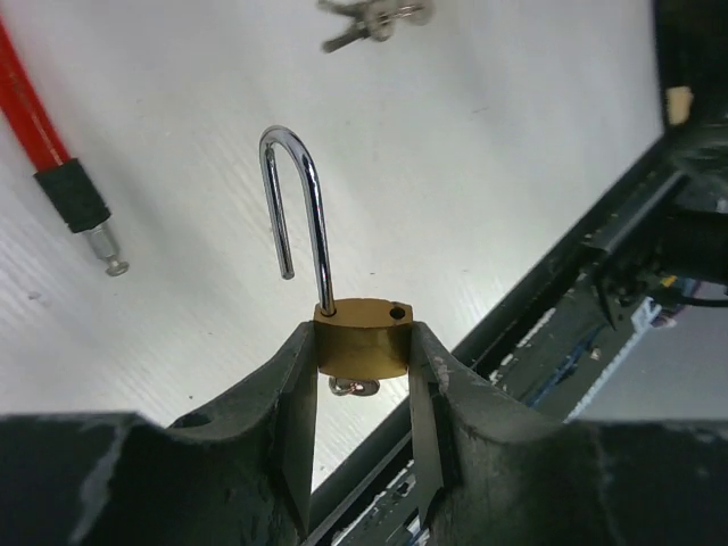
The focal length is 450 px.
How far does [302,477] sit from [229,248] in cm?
14.4

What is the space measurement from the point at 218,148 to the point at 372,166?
0.278ft

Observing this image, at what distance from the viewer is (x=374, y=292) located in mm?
270

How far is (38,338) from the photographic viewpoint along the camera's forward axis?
0.607 ft

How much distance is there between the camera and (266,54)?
0.208 m

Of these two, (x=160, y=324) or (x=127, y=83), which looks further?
(x=160, y=324)

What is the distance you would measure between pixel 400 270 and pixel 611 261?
8.60 inches

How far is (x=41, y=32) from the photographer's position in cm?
16.5

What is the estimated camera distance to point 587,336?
0.395m

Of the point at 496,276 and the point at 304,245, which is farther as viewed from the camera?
the point at 496,276

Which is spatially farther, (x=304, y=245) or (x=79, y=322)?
(x=304, y=245)

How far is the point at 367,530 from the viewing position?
30.8 cm

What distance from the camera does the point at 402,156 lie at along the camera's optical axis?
260 millimetres

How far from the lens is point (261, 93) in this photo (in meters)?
0.211

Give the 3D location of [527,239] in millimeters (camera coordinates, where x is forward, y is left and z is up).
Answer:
(333, -117, 25)

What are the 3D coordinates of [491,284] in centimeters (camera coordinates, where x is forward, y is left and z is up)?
(32.4, -8.8, -0.9)

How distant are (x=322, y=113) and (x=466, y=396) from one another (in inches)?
7.22
